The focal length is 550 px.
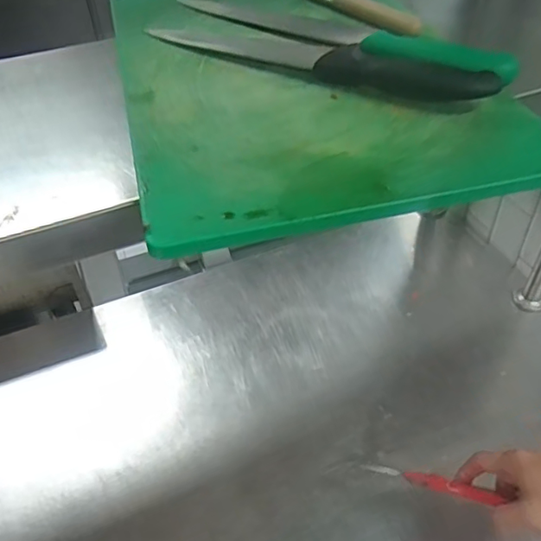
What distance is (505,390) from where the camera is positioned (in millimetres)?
711

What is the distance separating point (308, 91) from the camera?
1.525 ft

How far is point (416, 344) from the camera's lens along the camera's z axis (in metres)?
0.76

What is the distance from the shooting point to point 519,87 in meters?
0.75

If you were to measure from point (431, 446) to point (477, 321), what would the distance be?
224mm

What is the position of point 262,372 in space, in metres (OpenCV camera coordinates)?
(-0.011, 0.137, 0.736)

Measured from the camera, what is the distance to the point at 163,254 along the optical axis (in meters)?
0.33

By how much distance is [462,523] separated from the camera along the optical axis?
571 millimetres

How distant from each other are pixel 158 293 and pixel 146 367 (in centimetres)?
13.6

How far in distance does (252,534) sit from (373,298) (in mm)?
383

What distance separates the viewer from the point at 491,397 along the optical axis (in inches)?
27.51

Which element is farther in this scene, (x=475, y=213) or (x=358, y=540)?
(x=475, y=213)

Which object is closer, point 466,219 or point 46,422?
point 46,422

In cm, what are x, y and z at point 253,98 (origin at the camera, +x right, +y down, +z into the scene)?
(-1.4, -14.3, 45.8)

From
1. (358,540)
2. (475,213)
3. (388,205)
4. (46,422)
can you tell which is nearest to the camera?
(388,205)

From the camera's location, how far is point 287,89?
18.44 inches

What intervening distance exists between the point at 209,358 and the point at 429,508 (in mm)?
333

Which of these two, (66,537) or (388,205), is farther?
(66,537)

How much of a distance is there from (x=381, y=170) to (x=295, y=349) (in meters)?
0.42

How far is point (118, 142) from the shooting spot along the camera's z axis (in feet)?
1.45

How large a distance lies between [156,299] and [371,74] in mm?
514

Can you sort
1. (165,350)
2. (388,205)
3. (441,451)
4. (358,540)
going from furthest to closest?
(165,350)
(441,451)
(358,540)
(388,205)

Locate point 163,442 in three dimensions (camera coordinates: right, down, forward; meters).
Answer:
(-0.129, 0.208, 0.665)
